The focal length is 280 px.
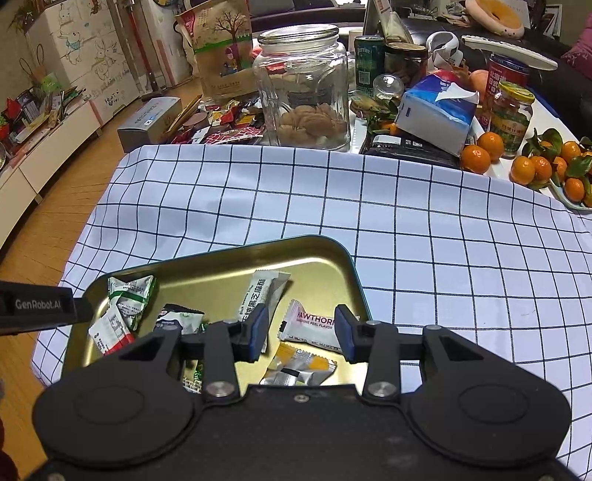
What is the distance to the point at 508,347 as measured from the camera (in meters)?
0.188

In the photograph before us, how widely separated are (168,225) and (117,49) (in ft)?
7.976

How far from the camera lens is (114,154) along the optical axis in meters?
1.219

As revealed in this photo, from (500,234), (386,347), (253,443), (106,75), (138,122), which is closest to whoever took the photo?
(253,443)

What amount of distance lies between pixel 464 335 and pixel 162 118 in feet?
1.775

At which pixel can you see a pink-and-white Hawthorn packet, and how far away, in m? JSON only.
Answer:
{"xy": [311, 326], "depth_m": 0.226}

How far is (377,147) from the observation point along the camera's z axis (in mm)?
344

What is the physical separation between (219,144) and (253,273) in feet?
0.583

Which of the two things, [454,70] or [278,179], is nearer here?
[278,179]

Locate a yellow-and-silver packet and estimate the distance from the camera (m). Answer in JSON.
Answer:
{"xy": [300, 368], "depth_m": 0.199}

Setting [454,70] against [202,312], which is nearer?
[202,312]

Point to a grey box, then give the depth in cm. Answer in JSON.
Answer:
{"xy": [148, 120], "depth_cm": 39.3}

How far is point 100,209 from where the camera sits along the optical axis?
0.345 metres

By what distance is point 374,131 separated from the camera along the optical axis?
1.201ft

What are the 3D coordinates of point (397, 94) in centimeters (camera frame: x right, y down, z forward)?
(15.4, -24.3, 38.5)

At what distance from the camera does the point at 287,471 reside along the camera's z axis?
0.034 metres

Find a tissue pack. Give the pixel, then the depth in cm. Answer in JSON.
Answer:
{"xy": [437, 111], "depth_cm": 29.4}

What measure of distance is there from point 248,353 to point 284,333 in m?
0.145

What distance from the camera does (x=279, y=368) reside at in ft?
0.660

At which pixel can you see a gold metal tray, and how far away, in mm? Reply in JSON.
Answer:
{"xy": [223, 255], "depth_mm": 262}

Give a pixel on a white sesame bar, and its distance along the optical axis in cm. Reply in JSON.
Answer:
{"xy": [265, 292], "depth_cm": 23.8}

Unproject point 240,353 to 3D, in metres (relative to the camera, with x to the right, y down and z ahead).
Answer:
(-0.021, 0.036, 0.085)

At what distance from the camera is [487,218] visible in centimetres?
28.2
